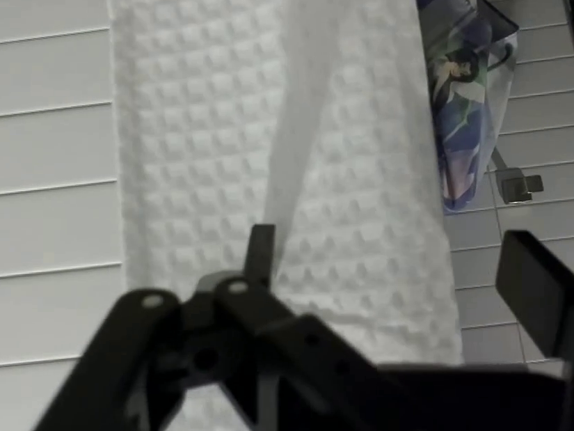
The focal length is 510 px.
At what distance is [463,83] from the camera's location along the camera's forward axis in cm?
94.1

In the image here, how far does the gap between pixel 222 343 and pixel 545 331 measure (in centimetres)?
8.7

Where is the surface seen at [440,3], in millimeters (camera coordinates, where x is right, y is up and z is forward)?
(291, 403, 950)

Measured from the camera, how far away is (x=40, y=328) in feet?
1.573

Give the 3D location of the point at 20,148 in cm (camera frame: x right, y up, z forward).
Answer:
(-26.0, 6.6, 50.7)

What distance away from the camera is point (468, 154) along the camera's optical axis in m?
0.991

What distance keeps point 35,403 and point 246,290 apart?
43.4cm

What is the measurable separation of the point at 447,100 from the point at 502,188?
241mm

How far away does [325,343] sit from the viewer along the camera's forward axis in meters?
0.093

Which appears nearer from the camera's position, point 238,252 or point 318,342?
point 318,342

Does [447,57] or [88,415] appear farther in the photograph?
[447,57]

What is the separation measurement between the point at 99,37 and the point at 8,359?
320 mm

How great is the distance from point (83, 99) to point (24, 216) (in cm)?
12.7

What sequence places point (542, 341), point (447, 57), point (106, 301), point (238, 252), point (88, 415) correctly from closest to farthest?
point (88, 415)
point (542, 341)
point (238, 252)
point (106, 301)
point (447, 57)

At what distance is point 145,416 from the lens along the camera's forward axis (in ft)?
0.320

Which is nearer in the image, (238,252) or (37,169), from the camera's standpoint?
(238,252)

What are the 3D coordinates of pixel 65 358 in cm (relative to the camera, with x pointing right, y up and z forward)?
(-20.0, -13.0, 47.3)

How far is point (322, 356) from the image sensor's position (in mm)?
90

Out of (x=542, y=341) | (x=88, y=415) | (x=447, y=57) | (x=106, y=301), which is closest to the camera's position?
(x=88, y=415)

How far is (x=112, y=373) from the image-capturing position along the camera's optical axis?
9.1 cm

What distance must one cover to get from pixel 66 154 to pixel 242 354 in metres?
0.450

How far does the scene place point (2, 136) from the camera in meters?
0.508

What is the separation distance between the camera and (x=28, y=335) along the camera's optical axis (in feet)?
1.571
